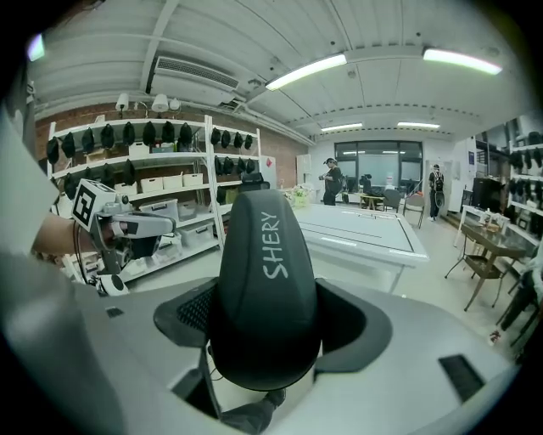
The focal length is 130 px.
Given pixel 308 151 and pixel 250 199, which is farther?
pixel 308 151

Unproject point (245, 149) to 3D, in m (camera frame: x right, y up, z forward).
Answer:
(-0.574, 1.445, 2.579)

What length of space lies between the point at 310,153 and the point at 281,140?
7.123 ft

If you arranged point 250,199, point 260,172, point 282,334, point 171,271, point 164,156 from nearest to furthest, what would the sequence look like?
point 282,334, point 250,199, point 164,156, point 171,271, point 260,172

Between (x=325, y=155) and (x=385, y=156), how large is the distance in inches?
93.84

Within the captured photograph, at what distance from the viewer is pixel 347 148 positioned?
4.368m

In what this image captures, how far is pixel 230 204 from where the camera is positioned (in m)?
2.119

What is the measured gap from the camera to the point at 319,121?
3.062 m

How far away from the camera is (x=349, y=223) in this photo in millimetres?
553

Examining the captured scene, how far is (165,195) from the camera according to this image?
63.90 inches

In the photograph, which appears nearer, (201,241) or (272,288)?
(272,288)

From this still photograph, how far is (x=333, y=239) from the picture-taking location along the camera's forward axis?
43.1 centimetres

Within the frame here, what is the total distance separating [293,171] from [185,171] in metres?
3.464

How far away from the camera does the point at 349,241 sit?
40.1cm

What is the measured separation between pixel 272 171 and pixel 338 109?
2569mm

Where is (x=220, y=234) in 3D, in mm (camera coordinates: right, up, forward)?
(-771, -264, 1821)

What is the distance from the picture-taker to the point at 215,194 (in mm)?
1701
